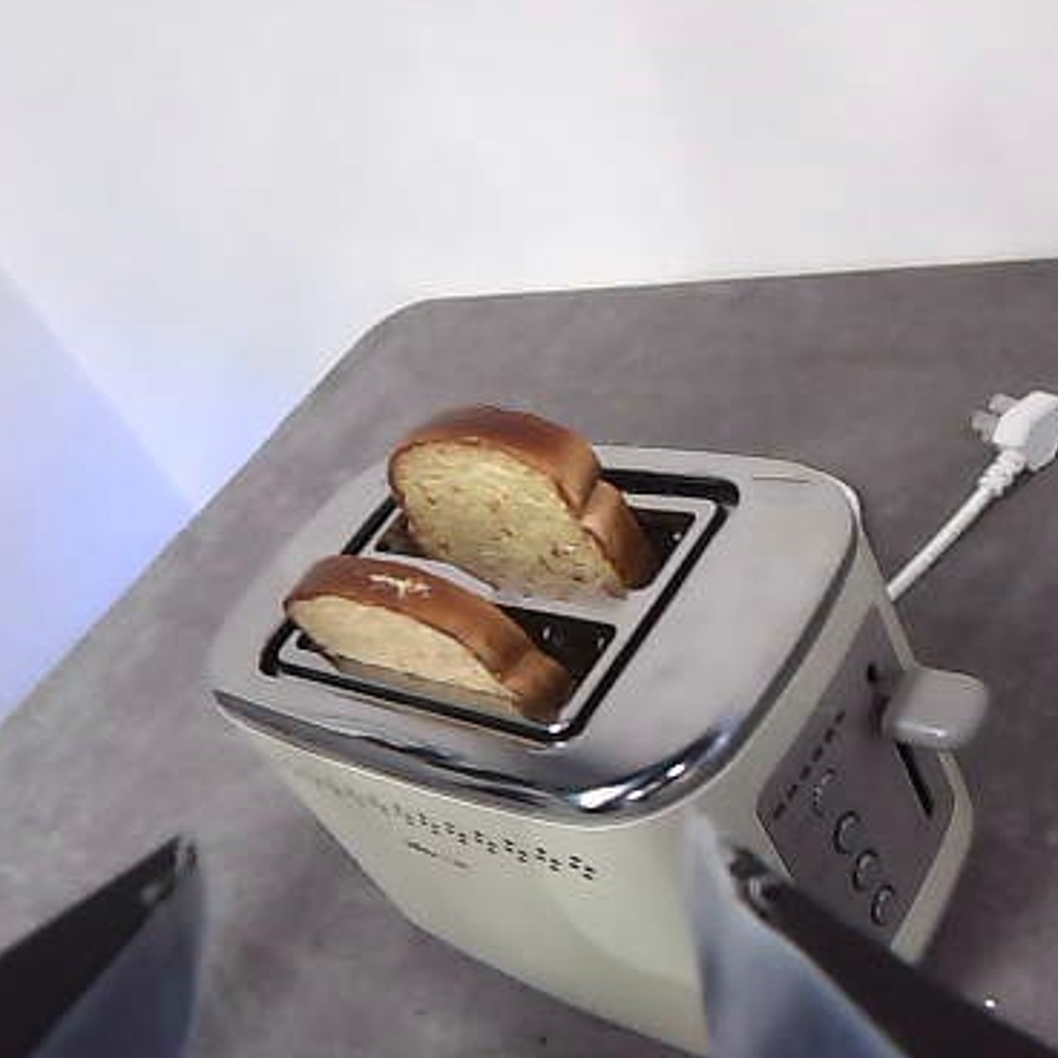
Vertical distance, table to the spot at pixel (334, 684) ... 17.9 cm.
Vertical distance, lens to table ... 44.5 cm.
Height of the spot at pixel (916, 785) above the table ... 8.0 cm.
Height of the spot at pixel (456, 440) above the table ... 22.2 cm.
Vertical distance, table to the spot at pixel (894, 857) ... 7.1 cm.
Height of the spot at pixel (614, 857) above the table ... 15.5 cm.
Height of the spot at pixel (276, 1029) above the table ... 0.0 cm.
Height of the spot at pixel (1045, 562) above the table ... 0.0 cm.
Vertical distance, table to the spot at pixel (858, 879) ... 8.3 cm.
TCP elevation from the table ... 35.1 cm.
